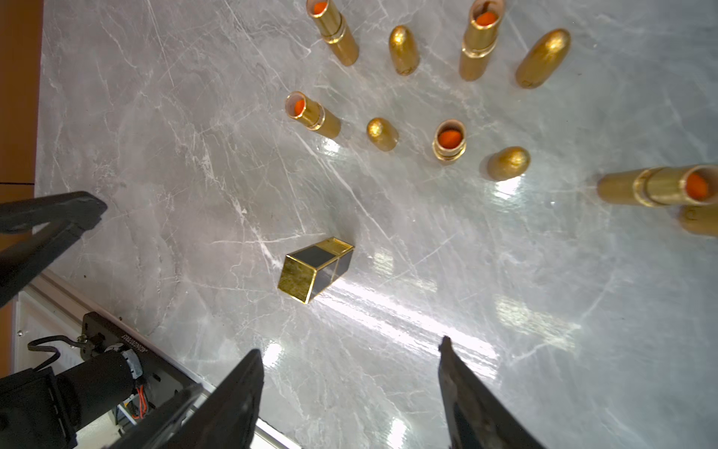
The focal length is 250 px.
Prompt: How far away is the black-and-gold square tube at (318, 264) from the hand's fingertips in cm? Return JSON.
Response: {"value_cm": 7.4}

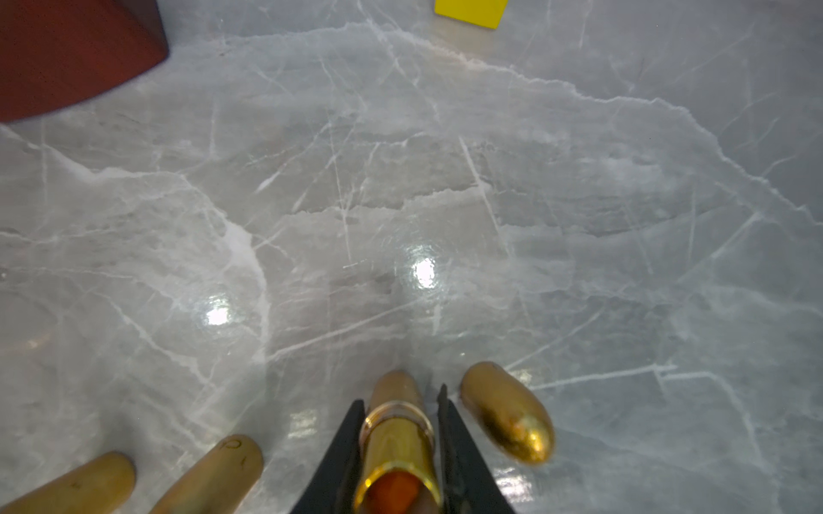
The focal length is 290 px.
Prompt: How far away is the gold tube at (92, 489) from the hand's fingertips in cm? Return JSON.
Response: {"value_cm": 10.0}

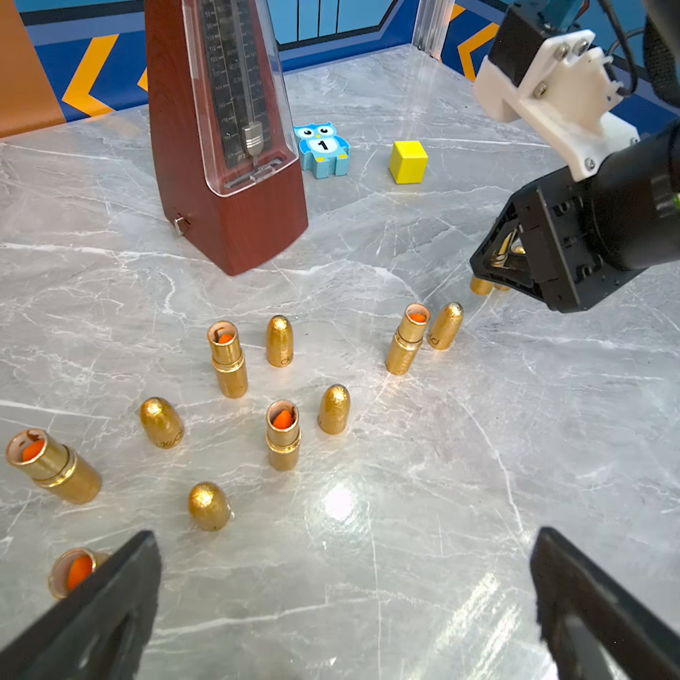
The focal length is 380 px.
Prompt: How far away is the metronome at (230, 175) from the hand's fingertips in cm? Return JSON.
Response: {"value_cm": 24.7}

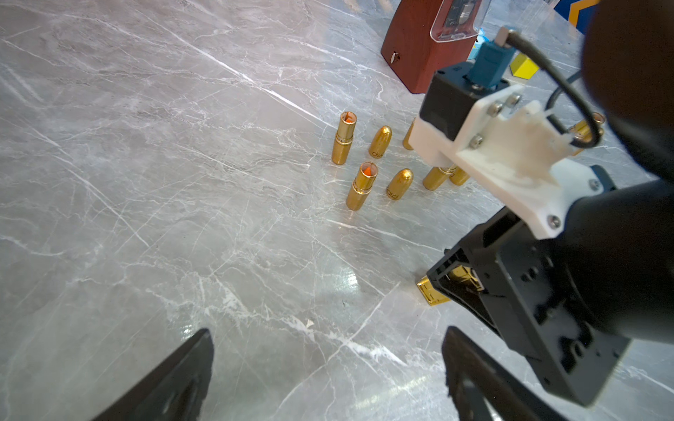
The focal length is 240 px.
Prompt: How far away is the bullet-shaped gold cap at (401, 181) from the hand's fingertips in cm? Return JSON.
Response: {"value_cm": 17.7}

